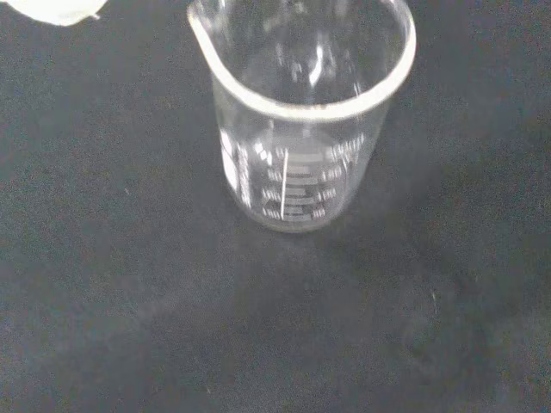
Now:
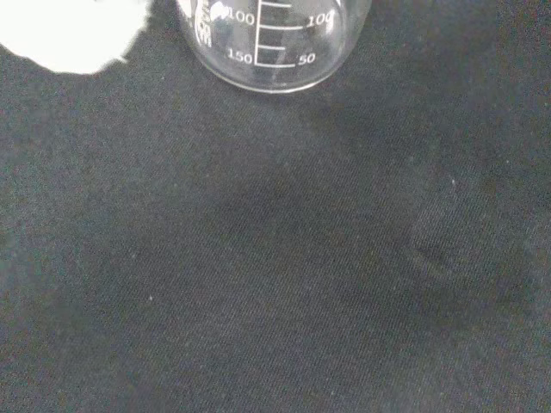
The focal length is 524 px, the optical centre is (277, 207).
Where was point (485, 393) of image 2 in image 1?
out of view
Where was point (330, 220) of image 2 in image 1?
[340, 328]
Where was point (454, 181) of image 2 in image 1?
[434, 296]
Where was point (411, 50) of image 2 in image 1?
[399, 194]
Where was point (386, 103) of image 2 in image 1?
[380, 236]
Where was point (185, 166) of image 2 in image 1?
[235, 289]
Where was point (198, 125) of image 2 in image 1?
[244, 258]
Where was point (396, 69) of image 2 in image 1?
[388, 209]
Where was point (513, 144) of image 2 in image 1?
[479, 265]
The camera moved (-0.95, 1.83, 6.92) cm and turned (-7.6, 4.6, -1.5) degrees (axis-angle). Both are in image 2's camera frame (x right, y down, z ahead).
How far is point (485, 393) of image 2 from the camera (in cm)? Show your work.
Same point in image 1: out of view, so can't triangulate
Estimated depth ≈ 15.6 cm
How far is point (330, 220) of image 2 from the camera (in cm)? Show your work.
Same point in image 1: (340, 328)
Lens distortion: small
With the camera's turn undone = (340, 328) rotated by (7.6, -4.6, 1.5) degrees = (294, 257)
Shift in y = 257 − 220 = 37 px
Pixels from centre = 257 − 207 = 50 px
Depth = (focal length × move down − pixels from centre × move ahead) / shift = (524 × 1.83 − 50 × 6.92) / 37 = (958.92 − 346) / 37 = 612.92 / 37 = 16.6 cm
